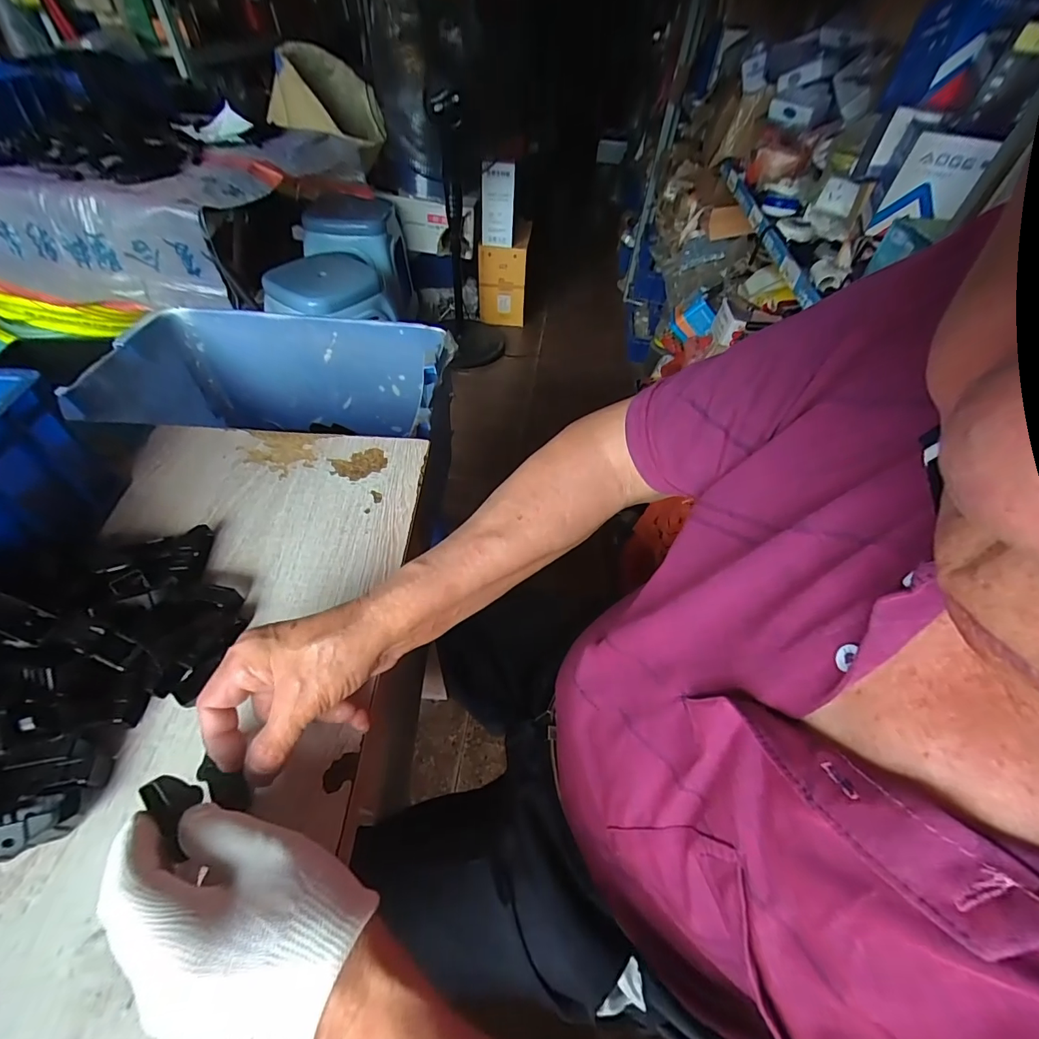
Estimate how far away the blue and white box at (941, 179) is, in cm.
54.7
